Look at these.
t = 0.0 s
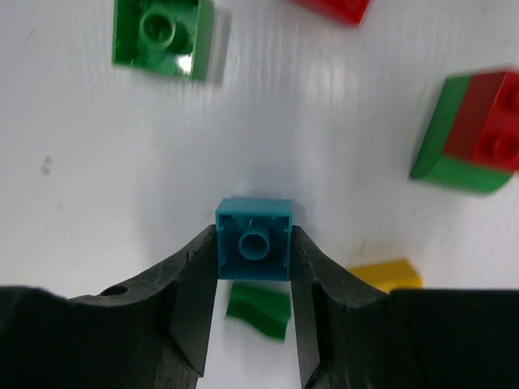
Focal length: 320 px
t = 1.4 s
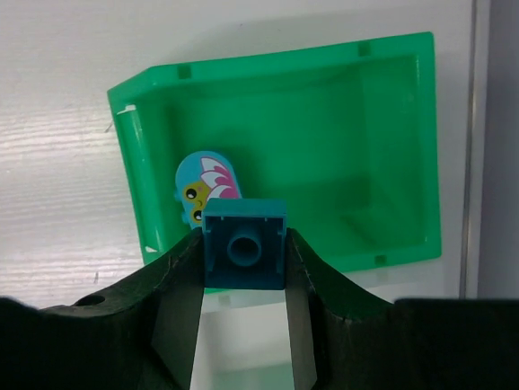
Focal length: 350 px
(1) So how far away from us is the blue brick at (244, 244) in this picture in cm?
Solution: 14
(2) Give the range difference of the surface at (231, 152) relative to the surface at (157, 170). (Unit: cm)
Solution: 4
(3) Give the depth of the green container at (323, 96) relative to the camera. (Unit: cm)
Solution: 25
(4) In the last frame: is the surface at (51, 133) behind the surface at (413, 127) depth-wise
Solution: yes
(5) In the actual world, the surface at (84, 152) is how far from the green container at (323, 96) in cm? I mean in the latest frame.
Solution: 18
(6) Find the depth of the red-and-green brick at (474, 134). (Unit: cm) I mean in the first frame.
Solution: 11
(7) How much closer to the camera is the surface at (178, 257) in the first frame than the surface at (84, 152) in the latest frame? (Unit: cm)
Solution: 15
